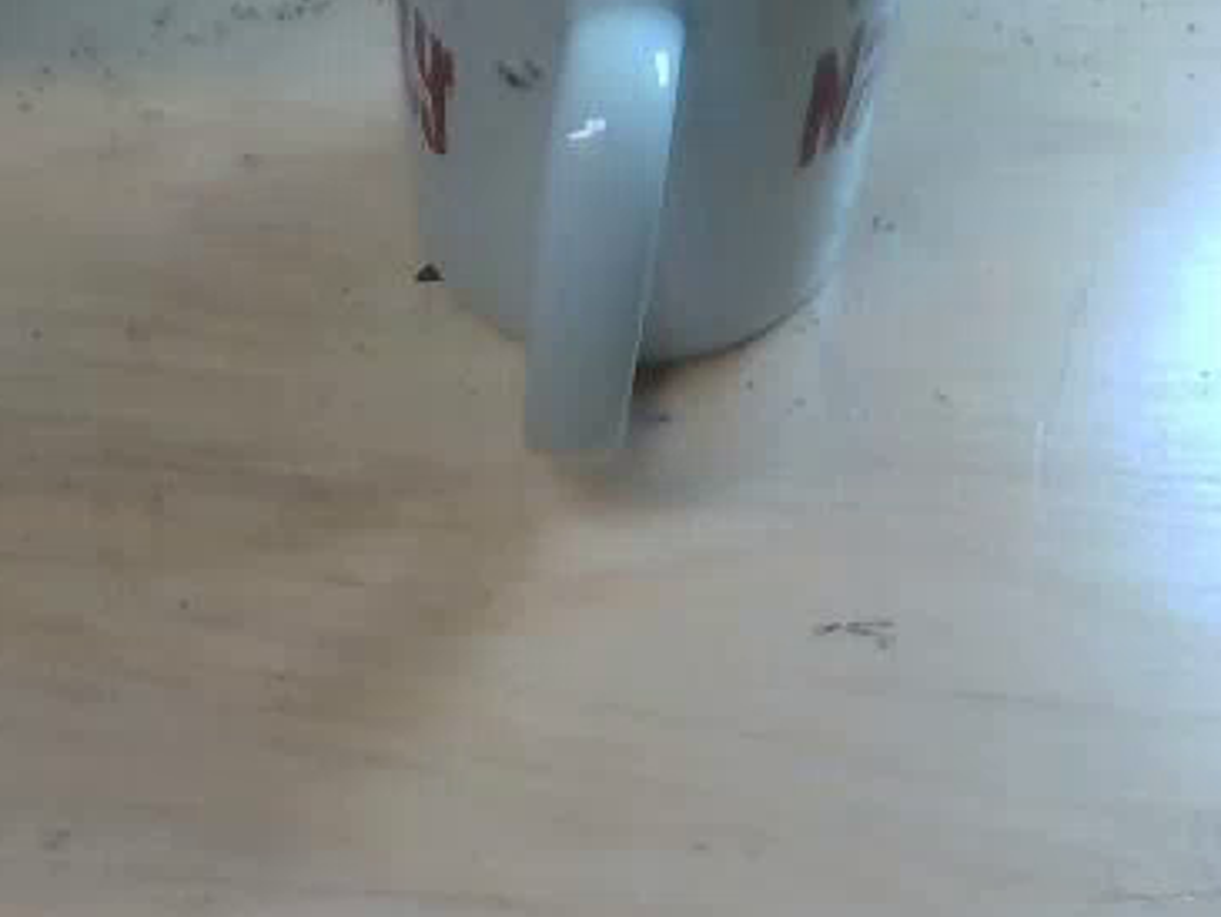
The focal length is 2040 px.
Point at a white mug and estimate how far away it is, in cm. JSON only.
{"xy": [637, 105], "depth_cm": 27.8}
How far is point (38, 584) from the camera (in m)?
0.338
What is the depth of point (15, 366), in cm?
36.3
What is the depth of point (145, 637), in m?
0.332
